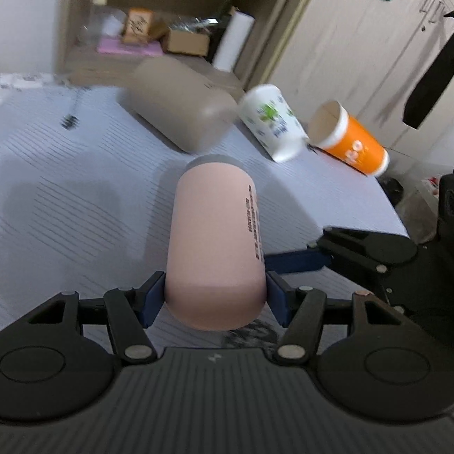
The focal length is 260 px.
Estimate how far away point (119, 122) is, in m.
0.268
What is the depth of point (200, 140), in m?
0.246
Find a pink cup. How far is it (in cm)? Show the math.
Position in the image: (215, 241)
Edge pixels: (168, 244), (261, 244)
Apparent size = 261 - 168 = 93 px
Actual size ≈ 5.5 cm
Distance from the camera = focal length · actual size / apparent size = 260 · 5.5 / 93 = 15.4 cm
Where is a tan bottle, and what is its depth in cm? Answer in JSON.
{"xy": [182, 101], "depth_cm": 22.5}
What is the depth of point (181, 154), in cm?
26.9
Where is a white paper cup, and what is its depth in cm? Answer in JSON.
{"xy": [273, 122], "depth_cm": 28.8}
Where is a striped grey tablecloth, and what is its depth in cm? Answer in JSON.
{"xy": [53, 210], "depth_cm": 18.3}
